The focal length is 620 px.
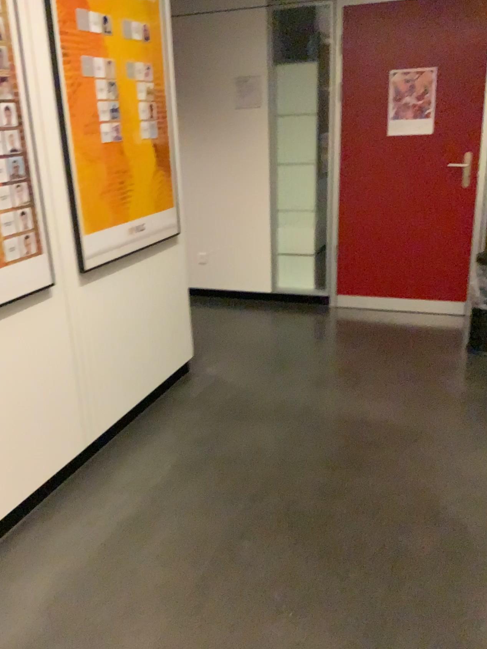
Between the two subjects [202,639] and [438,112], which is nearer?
[202,639]

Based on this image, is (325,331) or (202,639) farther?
(325,331)

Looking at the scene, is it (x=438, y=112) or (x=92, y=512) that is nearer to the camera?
(x=92, y=512)

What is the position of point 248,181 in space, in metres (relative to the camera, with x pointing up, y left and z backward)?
(1.11, -0.04, -4.79)

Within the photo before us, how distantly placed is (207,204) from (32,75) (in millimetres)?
2815

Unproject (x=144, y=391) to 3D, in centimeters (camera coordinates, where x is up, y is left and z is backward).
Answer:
(-35, 51, -318)

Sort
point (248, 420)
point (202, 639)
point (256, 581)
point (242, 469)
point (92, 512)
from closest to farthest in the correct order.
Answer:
point (202, 639)
point (256, 581)
point (92, 512)
point (242, 469)
point (248, 420)

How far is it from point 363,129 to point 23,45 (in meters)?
2.79

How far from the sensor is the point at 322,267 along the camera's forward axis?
4847mm

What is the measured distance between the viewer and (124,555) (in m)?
2.13

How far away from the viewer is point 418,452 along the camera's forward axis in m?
2.74

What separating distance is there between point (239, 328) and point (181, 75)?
6.63ft

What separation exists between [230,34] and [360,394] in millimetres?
2844

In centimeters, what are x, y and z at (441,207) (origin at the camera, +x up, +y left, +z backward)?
(82, -139, -436)

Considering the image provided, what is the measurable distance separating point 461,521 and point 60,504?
1527mm

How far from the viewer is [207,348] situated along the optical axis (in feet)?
13.3

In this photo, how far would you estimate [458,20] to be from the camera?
3.98 metres

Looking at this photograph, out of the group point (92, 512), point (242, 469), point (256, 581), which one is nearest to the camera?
point (256, 581)

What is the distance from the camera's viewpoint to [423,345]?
13.0ft

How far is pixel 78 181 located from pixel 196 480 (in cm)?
133

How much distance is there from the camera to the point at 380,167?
14.5ft

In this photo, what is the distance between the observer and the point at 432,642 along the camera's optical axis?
68.9 inches

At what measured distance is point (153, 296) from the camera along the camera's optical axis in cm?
322
